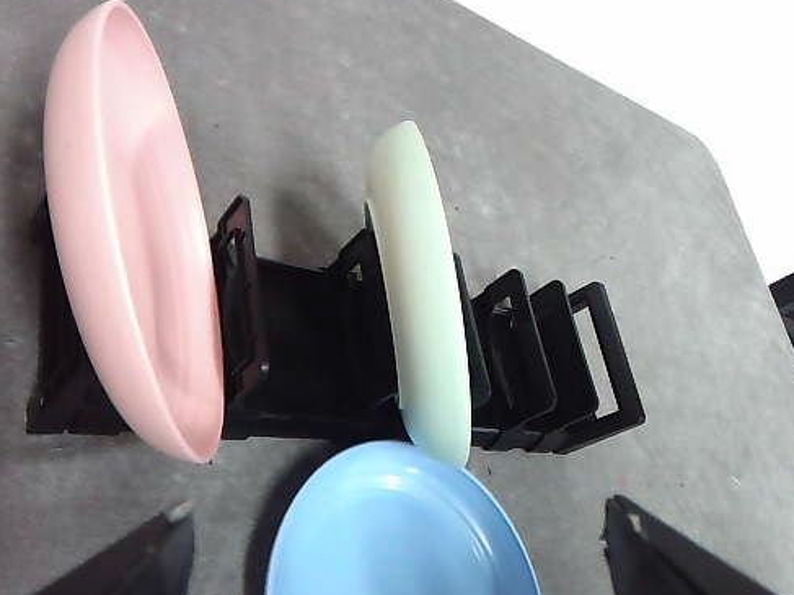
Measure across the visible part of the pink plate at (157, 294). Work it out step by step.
Real span ~ 16.6 cm
Edge pixels: (87, 16), (175, 455)
Span in pixels = sqrt((175 - 87)**2 + (455 - 16)**2) = 448 px
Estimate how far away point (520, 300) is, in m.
0.532
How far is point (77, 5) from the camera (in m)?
0.485
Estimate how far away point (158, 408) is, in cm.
26.9
